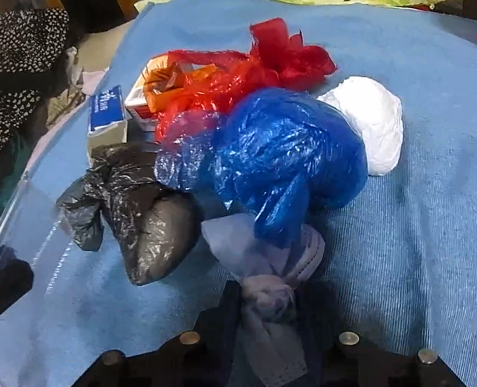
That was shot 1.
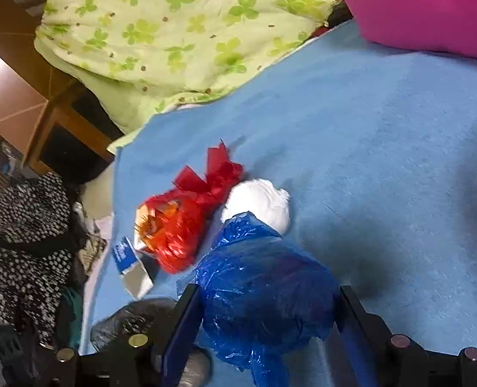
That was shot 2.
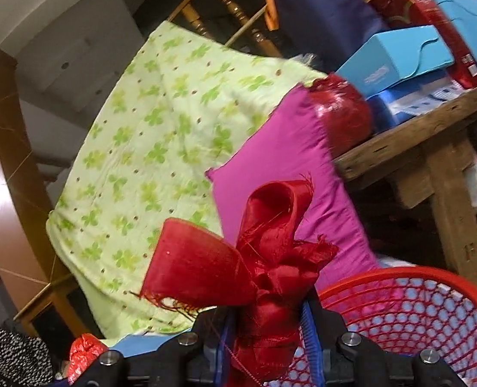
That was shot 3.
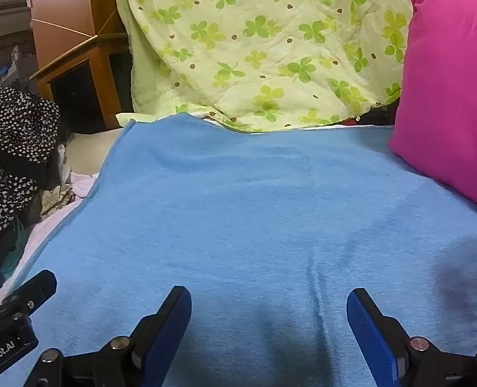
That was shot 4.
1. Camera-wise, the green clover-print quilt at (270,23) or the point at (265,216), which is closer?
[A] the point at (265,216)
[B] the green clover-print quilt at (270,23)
A
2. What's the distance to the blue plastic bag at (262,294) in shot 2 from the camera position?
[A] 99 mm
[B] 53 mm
A
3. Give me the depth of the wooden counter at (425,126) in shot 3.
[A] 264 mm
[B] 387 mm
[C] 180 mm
B
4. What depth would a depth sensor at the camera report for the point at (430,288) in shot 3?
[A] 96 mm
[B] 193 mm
B
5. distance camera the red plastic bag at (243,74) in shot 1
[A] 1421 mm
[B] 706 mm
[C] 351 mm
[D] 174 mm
D
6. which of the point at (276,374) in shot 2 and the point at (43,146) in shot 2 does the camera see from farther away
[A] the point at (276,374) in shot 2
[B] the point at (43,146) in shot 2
B
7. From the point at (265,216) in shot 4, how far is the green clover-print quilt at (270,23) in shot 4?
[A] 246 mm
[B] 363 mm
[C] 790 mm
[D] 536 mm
C
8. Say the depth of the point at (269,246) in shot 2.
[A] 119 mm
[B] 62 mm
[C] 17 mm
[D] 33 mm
A
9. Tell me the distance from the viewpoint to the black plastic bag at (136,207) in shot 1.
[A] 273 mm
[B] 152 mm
B
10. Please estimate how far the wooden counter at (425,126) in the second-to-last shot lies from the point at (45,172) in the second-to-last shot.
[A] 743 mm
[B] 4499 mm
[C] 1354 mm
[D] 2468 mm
B
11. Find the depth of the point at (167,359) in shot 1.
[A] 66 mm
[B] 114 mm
A
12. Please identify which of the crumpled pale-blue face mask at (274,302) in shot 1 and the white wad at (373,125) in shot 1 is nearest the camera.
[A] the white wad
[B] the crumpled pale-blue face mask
B
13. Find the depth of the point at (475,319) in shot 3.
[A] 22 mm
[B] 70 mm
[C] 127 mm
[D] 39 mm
C
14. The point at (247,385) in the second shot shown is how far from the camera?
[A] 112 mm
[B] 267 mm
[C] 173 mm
C
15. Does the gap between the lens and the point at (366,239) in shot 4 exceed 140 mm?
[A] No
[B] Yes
B
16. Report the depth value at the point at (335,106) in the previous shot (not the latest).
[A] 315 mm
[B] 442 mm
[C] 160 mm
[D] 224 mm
B
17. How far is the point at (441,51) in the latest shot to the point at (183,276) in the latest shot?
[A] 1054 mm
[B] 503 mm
B
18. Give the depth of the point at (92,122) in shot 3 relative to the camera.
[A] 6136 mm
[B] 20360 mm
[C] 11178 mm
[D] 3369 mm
D
